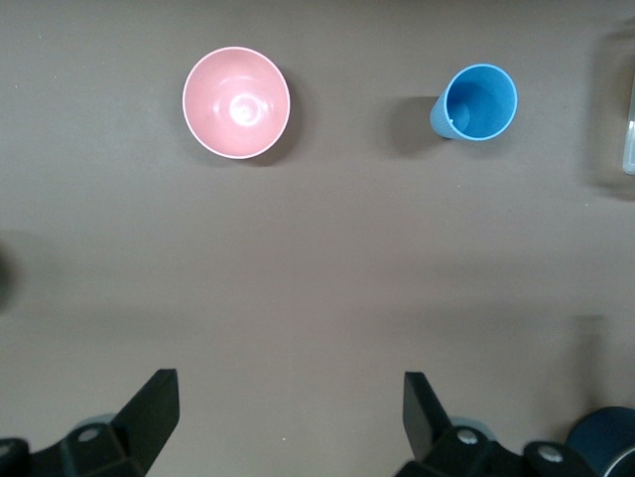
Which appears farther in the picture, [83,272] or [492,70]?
[83,272]

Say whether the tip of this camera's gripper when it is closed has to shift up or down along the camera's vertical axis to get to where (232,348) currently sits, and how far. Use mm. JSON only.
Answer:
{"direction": "down", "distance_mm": 104}

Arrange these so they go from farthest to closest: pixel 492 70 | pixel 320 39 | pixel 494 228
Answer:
pixel 494 228
pixel 320 39
pixel 492 70

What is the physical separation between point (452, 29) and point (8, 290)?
29.28 inches

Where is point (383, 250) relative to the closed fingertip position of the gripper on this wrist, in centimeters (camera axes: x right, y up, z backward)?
(10.3, 4.4, -39.5)

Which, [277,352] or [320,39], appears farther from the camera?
[277,352]

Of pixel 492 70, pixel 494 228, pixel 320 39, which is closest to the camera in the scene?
pixel 492 70

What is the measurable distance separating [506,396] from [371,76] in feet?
1.702

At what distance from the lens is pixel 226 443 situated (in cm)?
60.7

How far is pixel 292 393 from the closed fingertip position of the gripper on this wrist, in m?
0.465

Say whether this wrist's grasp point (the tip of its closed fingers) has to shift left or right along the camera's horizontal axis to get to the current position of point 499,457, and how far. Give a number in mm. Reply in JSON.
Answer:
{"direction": "right", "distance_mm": 59}

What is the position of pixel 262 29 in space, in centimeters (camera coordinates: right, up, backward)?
(-7.8, 28.4, -51.4)

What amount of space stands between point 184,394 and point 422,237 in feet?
1.432

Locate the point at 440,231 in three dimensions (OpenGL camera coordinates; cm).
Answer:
(17.3, 1.3, -55.4)

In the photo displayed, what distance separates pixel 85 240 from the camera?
1.837 feet

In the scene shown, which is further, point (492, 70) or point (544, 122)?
point (544, 122)

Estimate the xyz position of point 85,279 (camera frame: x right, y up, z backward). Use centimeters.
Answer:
(-35.0, -5.9, -56.9)

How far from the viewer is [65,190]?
55.0 centimetres

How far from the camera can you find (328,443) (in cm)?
60.6

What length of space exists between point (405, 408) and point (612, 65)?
602mm

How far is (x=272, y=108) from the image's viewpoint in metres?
0.510

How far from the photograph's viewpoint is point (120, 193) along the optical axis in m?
0.549

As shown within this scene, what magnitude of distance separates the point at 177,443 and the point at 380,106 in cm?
60.2

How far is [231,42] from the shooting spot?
517mm

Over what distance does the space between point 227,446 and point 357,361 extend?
0.252 m

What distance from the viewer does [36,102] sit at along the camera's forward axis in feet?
1.743

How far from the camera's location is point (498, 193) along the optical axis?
54.5 centimetres
